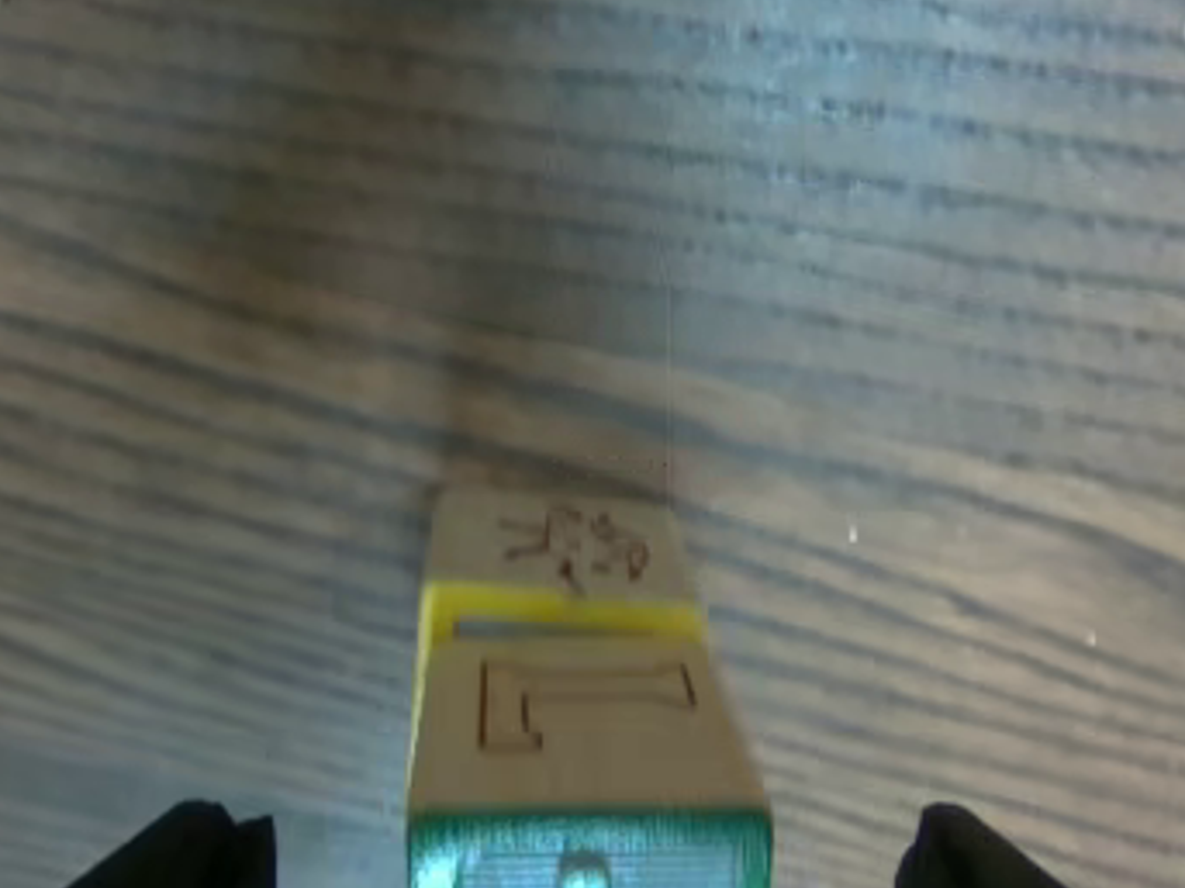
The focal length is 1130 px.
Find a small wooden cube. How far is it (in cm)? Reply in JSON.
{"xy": [585, 799], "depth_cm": 8.9}
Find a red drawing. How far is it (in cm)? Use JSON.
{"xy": [578, 537], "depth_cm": 13.2}
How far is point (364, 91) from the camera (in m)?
0.128
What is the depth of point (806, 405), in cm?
14.1
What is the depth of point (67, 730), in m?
0.152
